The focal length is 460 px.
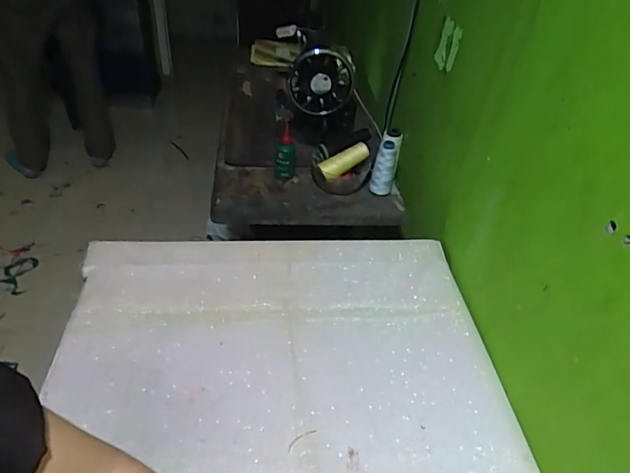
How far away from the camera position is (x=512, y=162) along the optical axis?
62.4 centimetres

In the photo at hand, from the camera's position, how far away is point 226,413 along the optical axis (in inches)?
22.44

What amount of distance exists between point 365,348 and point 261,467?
21.9 centimetres

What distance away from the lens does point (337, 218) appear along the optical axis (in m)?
0.895

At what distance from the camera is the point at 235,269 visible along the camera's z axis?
744mm

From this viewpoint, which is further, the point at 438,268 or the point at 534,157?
the point at 438,268

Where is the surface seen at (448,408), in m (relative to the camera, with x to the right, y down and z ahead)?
(0.174, 0.225, 0.599)

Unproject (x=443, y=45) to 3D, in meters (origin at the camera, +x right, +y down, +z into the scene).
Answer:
(0.220, -0.327, 0.781)

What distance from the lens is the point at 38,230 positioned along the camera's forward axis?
5.902 feet

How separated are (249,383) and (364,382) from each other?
0.155 meters

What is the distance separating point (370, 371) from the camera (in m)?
0.636

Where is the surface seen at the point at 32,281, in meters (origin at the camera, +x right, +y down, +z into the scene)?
(-0.988, 0.156, 1.598)

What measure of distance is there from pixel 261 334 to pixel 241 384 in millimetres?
86

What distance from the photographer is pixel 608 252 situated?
44.0 centimetres

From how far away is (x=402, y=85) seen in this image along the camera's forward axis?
3.248 ft

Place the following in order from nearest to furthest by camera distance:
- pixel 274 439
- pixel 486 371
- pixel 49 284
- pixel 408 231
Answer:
pixel 274 439
pixel 486 371
pixel 408 231
pixel 49 284

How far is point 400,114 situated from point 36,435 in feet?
3.140

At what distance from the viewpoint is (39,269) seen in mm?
1629

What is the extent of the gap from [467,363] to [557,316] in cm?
16.1

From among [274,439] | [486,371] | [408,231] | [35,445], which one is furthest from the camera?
[408,231]

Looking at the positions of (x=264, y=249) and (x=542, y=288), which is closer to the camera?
(x=542, y=288)

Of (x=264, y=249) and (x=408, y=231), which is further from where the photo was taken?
(x=408, y=231)

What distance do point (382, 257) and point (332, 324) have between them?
0.542 ft
